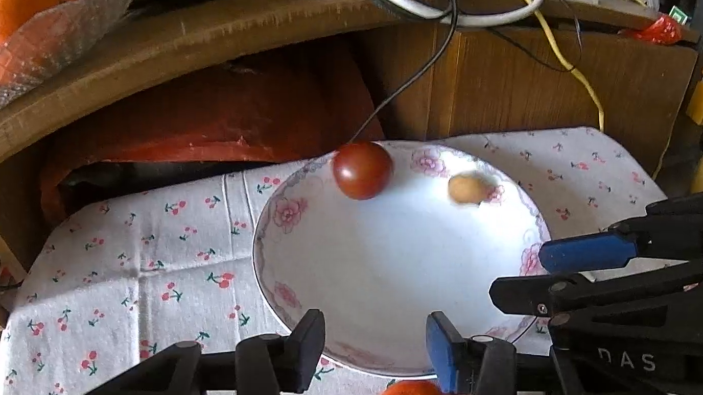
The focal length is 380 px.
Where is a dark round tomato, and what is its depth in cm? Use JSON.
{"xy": [363, 165], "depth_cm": 25.1}
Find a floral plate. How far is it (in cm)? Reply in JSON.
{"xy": [400, 255], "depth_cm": 24.5}
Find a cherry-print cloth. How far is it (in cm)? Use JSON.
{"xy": [139, 273], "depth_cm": 23.0}
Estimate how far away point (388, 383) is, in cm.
19.2
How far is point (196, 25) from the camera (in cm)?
19.0
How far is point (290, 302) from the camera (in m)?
0.199
